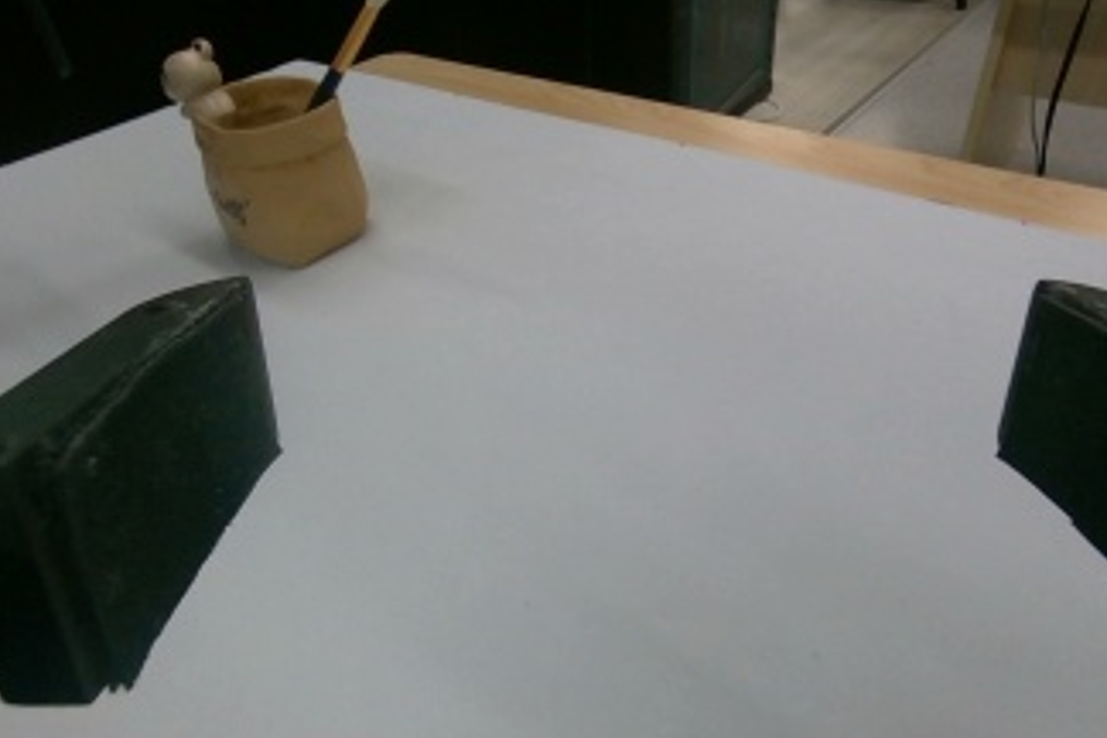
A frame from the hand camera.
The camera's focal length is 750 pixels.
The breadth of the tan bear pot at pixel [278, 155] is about seven centimetres.
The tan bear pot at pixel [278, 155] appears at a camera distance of thirty-five centimetres.
